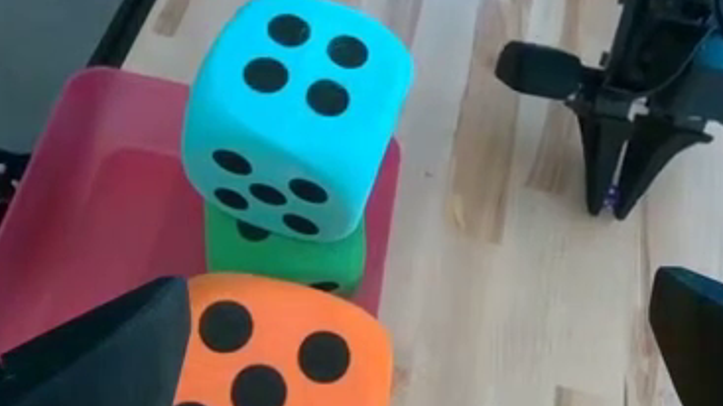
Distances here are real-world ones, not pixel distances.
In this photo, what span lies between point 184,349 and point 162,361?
0.033 ft

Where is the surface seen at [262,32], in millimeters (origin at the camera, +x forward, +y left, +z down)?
(258, 39, -69)

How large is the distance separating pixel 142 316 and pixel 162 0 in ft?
1.372

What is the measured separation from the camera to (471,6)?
50.4 centimetres

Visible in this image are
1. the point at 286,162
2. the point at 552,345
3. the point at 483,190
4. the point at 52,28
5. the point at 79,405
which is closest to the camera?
the point at 79,405

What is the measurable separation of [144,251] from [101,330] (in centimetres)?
30.5

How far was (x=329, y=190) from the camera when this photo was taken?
0.253 metres

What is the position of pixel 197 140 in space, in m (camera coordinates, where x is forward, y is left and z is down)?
(0.253, 0.064, -0.024)

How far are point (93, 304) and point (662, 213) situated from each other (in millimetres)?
374

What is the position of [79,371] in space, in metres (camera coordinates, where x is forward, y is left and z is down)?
(0.074, 0.032, 0.019)

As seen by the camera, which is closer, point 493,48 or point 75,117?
point 75,117

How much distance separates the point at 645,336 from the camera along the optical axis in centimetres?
40.2

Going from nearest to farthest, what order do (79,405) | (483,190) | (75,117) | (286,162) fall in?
1. (79,405)
2. (286,162)
3. (75,117)
4. (483,190)

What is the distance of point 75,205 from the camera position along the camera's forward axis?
372 millimetres

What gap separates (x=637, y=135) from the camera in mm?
412

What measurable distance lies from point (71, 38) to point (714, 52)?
1.375m

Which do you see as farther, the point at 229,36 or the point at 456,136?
the point at 456,136

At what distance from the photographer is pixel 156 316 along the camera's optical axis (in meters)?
0.093

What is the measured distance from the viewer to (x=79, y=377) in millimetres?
74

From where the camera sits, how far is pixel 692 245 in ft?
1.434

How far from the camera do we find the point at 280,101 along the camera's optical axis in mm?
245

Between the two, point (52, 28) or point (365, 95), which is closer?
point (365, 95)

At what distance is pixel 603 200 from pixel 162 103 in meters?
0.287
